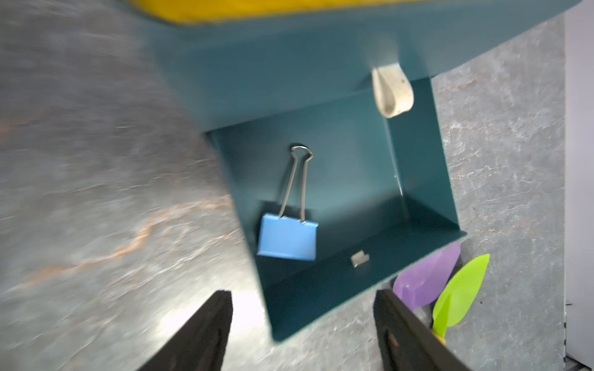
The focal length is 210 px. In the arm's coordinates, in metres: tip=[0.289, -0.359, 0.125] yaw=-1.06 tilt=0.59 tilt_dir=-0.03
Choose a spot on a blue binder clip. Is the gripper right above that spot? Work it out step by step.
Blue binder clip: at (287, 235)
Where the gripper would land: (266, 250)
Error right in the picture ≈ 0.019 m
Error up in the picture ≈ 0.010 m
Picture right, in the arm's axes = (cos(yaw), sin(yaw)) = (cos(-1.06), sin(-1.06)) = (0.489, -0.872)
Picture up, in the arm's axes = (-sin(yaw), cos(yaw)) = (0.872, 0.489)
Move = error right * picture right + error up * picture up = 0.019 * (0.489, -0.872) + 0.010 * (0.872, 0.489) = (0.018, -0.012) m
New position = tip + move = (0.289, -0.359) + (0.018, -0.012) = (0.307, -0.371) m
Distance to move = sqrt(0.018^2 + (-0.012)^2) = 0.022 m
Lined up (within 0.02 m)? 0.022 >= 0.02, so no
